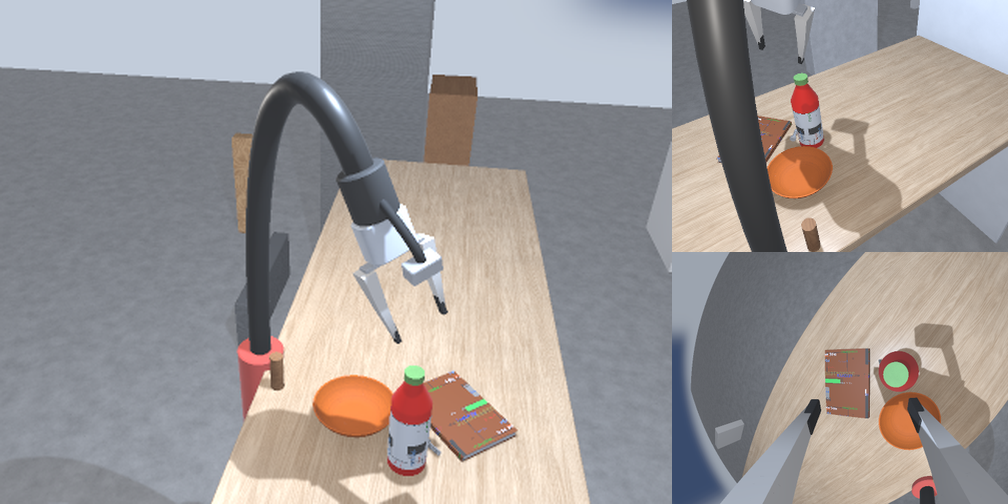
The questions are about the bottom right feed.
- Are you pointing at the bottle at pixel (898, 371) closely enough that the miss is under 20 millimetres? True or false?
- false
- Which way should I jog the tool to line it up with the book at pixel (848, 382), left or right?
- Confirmed: left.
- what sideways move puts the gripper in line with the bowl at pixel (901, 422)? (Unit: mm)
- Estimate: 94 millimetres right.
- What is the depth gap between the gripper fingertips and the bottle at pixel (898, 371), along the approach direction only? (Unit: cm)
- It's 5.6 centimetres.
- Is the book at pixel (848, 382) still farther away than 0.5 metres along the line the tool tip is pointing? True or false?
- false
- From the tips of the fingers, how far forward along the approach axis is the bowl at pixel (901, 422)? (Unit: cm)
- 18.5 centimetres.
